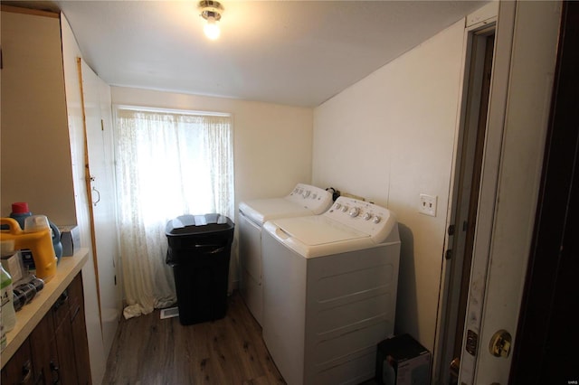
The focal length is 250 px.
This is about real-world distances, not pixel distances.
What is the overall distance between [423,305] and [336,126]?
168cm

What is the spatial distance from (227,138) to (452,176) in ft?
6.54

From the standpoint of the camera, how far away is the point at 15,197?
1.19 m

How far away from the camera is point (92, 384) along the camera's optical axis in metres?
1.39

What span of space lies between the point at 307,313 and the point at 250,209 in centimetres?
114

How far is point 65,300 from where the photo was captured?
1.08 m

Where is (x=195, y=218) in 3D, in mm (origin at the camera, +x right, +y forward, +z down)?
(-893, 2391, 246)

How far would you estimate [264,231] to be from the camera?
1912 millimetres

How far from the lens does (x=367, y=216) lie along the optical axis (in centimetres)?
168

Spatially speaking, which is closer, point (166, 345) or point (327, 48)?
point (327, 48)

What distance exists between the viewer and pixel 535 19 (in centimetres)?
49

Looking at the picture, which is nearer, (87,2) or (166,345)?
(87,2)

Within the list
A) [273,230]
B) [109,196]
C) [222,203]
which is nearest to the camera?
[273,230]

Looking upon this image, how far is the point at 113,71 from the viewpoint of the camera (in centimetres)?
186

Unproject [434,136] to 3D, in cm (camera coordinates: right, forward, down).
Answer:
(86, 148, -33)

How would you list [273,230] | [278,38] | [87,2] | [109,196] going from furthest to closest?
[109,196] → [273,230] → [278,38] → [87,2]

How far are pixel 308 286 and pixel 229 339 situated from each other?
117 centimetres

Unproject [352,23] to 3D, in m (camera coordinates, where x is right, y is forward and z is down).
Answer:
(0.32, 1.27, -0.86)

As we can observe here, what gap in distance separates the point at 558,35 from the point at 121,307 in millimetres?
3121

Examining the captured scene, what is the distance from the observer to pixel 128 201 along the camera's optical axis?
2.29 metres

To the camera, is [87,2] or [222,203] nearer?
[87,2]

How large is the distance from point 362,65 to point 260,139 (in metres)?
1.29

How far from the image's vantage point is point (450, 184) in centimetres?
140
